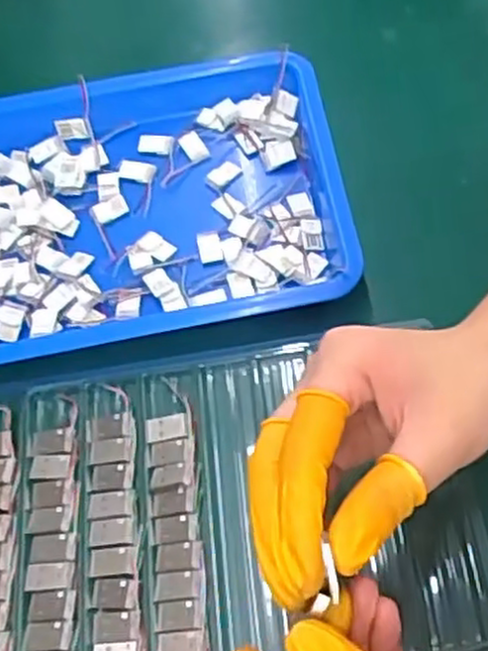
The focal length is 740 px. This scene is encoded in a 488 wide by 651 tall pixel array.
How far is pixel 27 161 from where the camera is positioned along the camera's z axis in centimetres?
45.1

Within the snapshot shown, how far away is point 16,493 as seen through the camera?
359mm

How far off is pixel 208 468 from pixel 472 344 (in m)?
0.143

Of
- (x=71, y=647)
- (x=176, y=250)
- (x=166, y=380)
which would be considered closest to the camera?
(x=71, y=647)

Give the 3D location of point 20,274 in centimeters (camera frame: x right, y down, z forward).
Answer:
(-11.7, -2.7, 41.3)

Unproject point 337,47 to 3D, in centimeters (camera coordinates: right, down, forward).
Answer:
(6.4, -18.7, 49.5)

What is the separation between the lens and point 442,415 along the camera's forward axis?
0.832 feet

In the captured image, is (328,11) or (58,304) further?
(328,11)

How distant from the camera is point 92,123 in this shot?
460 mm

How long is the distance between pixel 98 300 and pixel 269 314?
0.094 m

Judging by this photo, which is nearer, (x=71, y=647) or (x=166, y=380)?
(x=71, y=647)

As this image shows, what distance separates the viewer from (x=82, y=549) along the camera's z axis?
342 millimetres

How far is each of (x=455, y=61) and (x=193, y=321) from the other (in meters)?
0.252

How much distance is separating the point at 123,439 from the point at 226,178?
0.161 metres

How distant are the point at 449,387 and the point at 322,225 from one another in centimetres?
16.9

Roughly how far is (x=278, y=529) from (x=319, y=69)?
0.357 meters

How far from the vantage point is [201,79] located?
44.7 cm

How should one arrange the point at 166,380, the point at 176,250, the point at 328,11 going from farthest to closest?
the point at 328,11 > the point at 176,250 > the point at 166,380

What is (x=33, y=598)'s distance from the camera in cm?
33.5

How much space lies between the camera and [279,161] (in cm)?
42.9

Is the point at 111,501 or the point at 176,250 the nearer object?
the point at 111,501

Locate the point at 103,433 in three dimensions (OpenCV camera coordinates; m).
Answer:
(-0.066, 0.052, 0.366)

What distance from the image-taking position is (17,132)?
0.460 m
